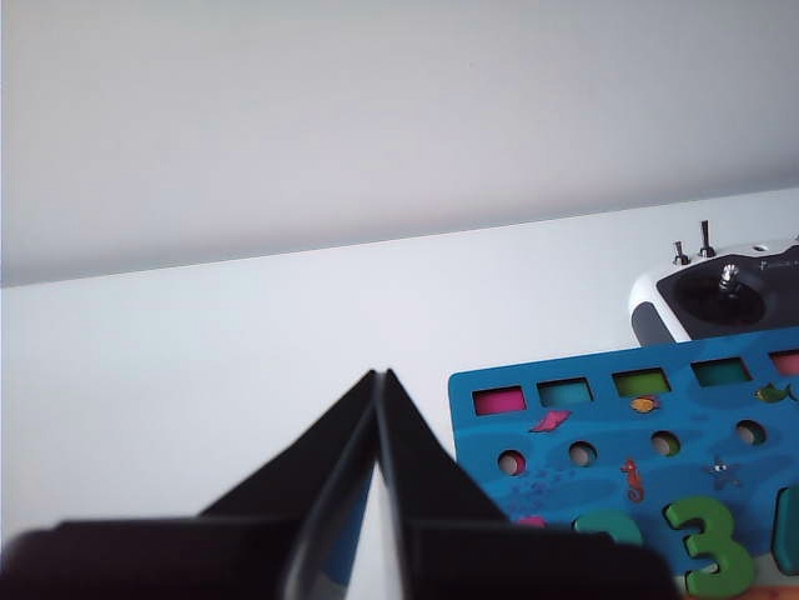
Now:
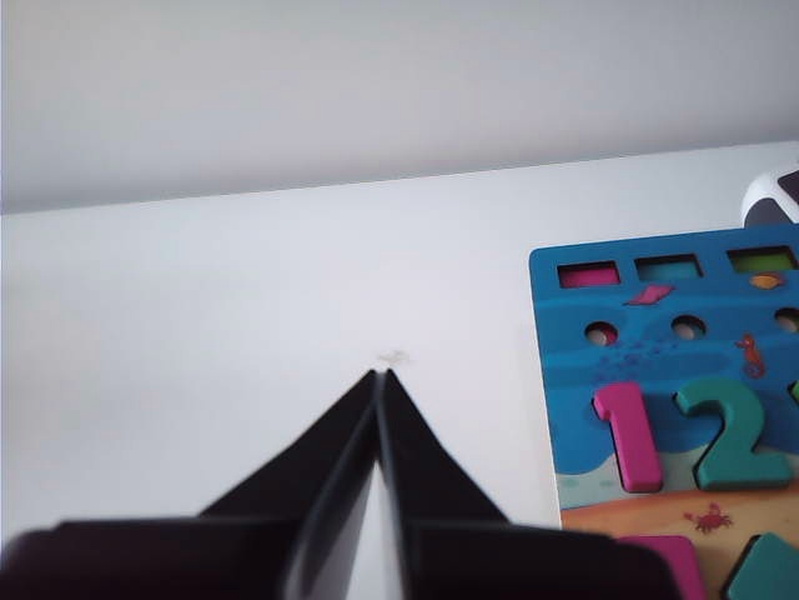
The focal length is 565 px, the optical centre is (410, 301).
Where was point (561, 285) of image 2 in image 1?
[476, 412]
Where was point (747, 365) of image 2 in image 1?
[630, 490]
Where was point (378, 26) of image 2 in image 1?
[296, 114]
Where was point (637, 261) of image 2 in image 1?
[539, 385]
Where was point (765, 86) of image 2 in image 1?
[652, 158]
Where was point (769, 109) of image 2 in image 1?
[656, 176]
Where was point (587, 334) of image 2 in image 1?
[500, 463]
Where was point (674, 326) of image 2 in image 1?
[572, 452]
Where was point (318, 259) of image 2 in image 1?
[252, 348]
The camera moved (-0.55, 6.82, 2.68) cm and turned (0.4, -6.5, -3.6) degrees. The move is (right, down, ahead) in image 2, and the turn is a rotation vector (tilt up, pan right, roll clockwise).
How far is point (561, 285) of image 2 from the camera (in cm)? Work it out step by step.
Same point in image 1: (476, 412)
Lens distortion: small
Without the rotation = (476, 412) rotated by (-0.4, 6.5, 3.6) degrees = (535, 424)
Disparity in y = 424 - 285 = 139 px
Pixels from centre = 424 - 301 = 123 px
Depth = (focal length * move down - pixels from centre * move ahead) / disparity = (565 * 6.82 - 123 * 2.68) / 139 = (3853.3 - 329.64) / 139 = 3523.66 / 139 = 25.4 cm
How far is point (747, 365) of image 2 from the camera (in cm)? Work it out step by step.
Same point in image 1: (630, 490)
Lens distortion: small
Without the rotation = (630, 490) rotated by (-0.4, 6.5, 3.6) degrees = (695, 521)
Disparity in y = 521 - 365 = 156 px
Pixels from centre = 521 - 301 = 220 px
Depth = (focal length * move down - pixels from centre * move ahead) / disparity = (565 * 6.82 - 220 * 2.68) / 156 = (3853.3 - 589.6) / 156 = 3263.7 / 156 = 20.9 cm
